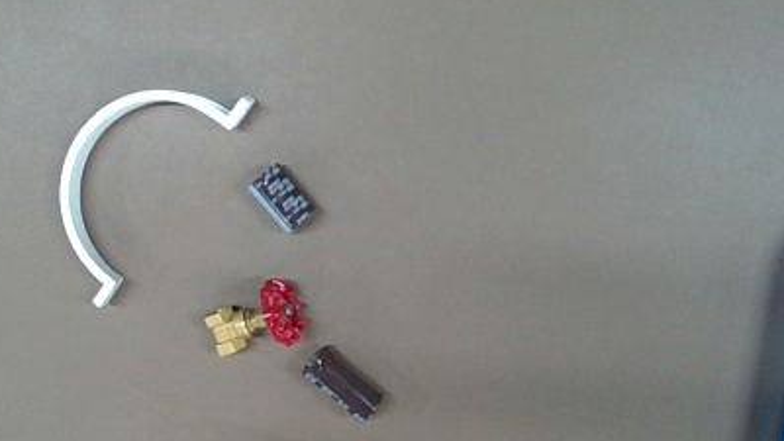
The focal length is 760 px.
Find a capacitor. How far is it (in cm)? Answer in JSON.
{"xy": [343, 383], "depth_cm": 59.0}
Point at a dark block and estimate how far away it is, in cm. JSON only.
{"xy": [285, 196], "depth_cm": 56.7}
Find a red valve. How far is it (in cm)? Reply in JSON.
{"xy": [277, 308], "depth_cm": 56.3}
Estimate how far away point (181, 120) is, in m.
0.588
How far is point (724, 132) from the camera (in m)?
0.554
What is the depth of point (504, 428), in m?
0.609
